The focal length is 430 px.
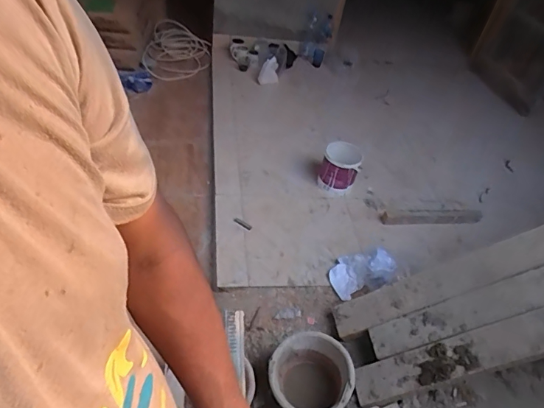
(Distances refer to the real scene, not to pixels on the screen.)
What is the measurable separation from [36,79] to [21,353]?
13.9 centimetres

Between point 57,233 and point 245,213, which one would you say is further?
point 245,213

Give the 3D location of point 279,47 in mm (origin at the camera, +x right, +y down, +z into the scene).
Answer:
(45, -1016, 2798)

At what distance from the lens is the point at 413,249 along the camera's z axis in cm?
181.1

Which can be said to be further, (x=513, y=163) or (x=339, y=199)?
(x=513, y=163)

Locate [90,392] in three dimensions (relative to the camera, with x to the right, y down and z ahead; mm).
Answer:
(-107, 111, 253)

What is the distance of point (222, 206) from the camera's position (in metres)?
1.922

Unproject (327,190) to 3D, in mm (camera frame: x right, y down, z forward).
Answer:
(264, -65, 2046)

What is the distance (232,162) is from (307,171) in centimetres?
38.8

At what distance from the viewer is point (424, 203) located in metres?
2.129

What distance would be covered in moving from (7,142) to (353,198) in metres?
1.907

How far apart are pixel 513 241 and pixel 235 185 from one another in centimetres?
120.1

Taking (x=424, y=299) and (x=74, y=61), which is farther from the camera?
(x=424, y=299)

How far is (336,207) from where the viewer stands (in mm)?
1958

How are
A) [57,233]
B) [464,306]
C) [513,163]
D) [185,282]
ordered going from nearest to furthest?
[57,233] < [185,282] < [464,306] < [513,163]

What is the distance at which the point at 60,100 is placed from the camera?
240mm

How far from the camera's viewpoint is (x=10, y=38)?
220mm

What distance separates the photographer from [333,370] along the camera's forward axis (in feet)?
4.625

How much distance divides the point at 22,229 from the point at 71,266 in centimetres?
3.5

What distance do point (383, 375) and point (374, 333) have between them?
139mm

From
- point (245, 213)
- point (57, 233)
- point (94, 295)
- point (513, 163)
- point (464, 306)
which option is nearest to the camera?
point (57, 233)

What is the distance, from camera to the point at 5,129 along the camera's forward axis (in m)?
0.208

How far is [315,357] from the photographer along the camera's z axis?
1425 mm
